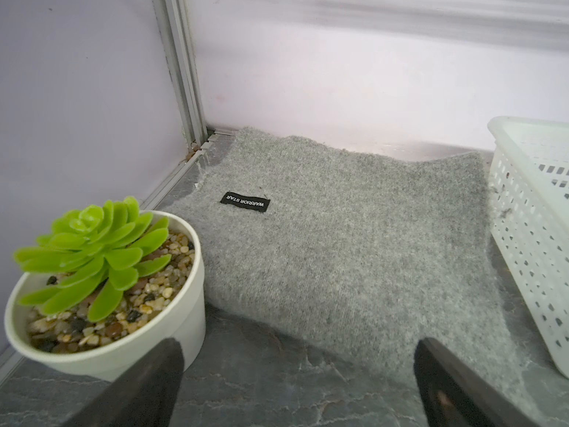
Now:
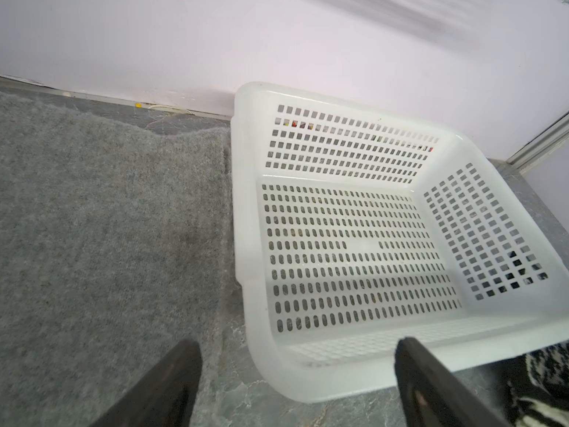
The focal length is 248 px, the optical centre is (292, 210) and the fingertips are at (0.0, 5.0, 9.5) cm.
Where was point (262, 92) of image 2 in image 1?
[512, 124]
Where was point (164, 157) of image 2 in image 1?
[424, 174]
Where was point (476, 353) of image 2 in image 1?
out of view
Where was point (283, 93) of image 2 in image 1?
[533, 124]
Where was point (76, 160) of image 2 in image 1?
[354, 177]
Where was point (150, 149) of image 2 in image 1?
[411, 169]
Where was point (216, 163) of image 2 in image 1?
[480, 177]
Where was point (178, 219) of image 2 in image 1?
[441, 224]
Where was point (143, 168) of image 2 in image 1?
[405, 183]
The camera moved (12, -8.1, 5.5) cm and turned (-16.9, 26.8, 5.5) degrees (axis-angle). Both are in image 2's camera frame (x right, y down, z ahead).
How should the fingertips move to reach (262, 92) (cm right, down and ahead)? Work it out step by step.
Match in image 1: (512, 124)
Lens distortion: small
With the camera's turn undone = (512, 124) rotated by (16.9, -26.8, -5.5) degrees = (363, 50)
Disparity in x = 363 - 262 = 101 px
Pixels from centre = 363 - 292 = 71 px
Depth = (focal length * move right - pixels from centre * move ahead) / disparity = (248 * 12 - 71 * 5.5) / 101 = (2976 - 390.5) / 101 = 2585.5 / 101 = 25.6 cm
Right of the camera: about -3.1 cm
Down from the camera: about -11.4 cm
From the fingertips = (right, down, depth) - fingertips = (-3.1, -11.4, 25.6) - (0.0, 5.0, 9.5) = (-3.1, -16.4, 16.1) cm
Is that point where the fingertips would close? no
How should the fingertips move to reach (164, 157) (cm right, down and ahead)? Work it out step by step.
Match in image 1: (424, 174)
Lens distortion: small
With the camera's turn undone = (424, 174) rotated by (16.9, -26.8, -5.5) degrees = (295, 95)
Disparity in x = 295 - 164 = 131 px
Pixels from centre = 295 - 292 = 3 px
Depth = (focal length * move right - pixels from centre * move ahead) / disparity = (248 * 12 - 3 * 5.5) / 131 = (2976 - 16.5) / 131 = 2959.5 / 131 = 22.6 cm
Right of the camera: about -11.7 cm
Down from the camera: about -4.6 cm
From the fingertips = (right, down, depth) - fingertips = (-11.7, -4.6, 22.6) - (0.0, 5.0, 9.5) = (-11.7, -9.6, 13.1) cm
Is that point where the fingertips would close? no
